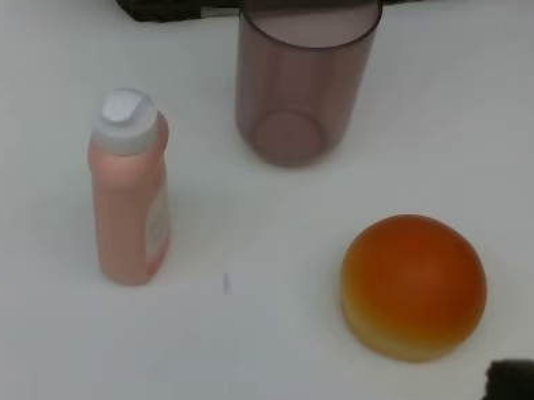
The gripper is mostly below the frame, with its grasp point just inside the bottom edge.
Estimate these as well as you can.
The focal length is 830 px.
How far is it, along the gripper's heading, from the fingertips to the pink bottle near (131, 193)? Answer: Approximately 222 mm.
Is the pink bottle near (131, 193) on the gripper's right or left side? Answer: Looks like left.
